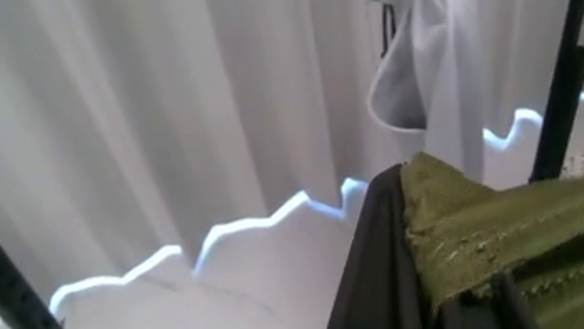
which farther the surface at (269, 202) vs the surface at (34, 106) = The surface at (269, 202).
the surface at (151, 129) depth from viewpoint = 1.26 m.
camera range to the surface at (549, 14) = 1.45 m.
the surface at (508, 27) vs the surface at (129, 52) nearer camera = The surface at (129, 52).
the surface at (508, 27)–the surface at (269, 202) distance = 0.81 m.
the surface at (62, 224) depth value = 1.33 m.
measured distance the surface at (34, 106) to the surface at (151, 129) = 0.23 m.
